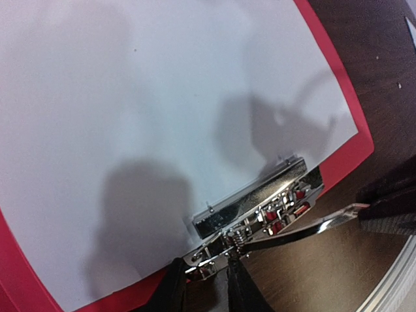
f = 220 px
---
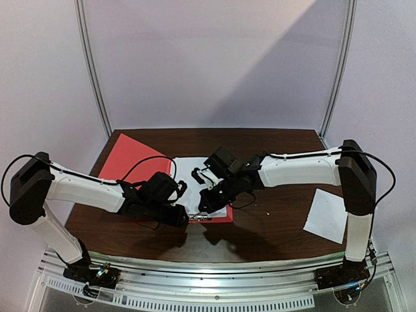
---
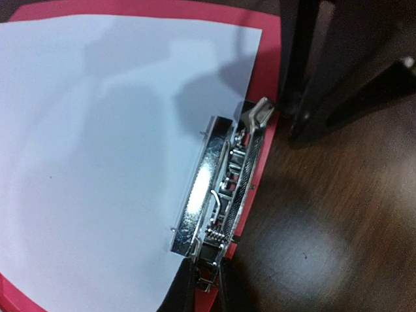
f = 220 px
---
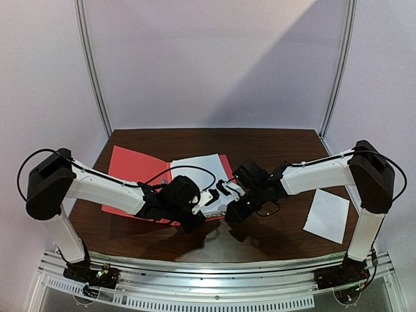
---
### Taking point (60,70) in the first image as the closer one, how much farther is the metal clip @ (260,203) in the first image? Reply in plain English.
It's 2.8 cm farther away.

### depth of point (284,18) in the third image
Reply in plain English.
Point (284,18) in the third image sits about 6.7 cm away.

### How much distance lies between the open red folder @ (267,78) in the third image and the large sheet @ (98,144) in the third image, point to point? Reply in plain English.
The distance is about 10.2 cm.

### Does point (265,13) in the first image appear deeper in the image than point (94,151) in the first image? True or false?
True

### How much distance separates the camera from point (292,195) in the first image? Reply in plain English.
Depth: 11.5 cm.

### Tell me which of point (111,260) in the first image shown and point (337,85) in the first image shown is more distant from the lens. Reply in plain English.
point (337,85) in the first image shown

